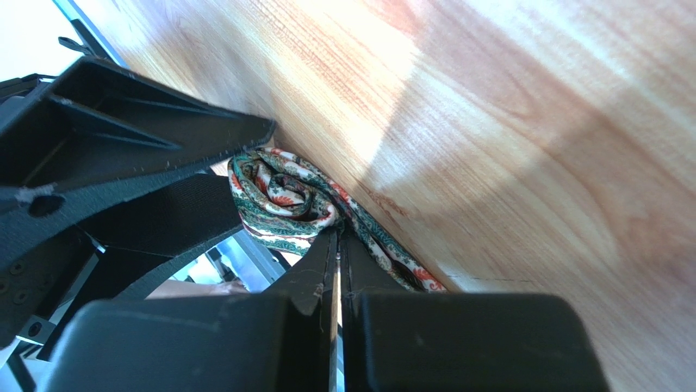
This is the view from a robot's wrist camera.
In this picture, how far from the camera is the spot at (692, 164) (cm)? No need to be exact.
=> The spot at (692, 164) sits about 5 cm away.
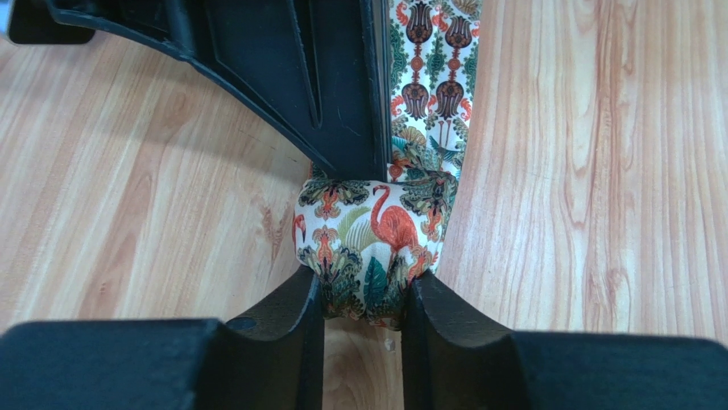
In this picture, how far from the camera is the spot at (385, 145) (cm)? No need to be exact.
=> The spot at (385, 145) sits about 12 cm away.
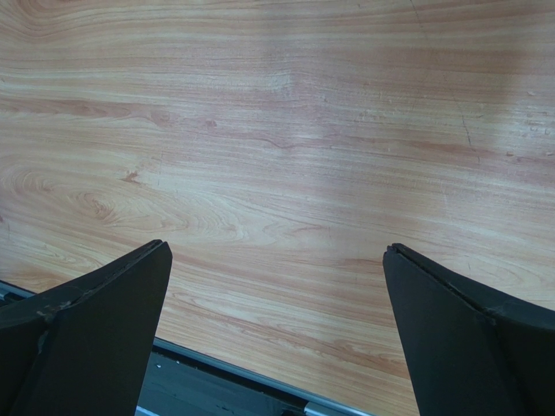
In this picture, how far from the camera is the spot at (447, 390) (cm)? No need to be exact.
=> The spot at (447, 390) sits about 9 cm away.
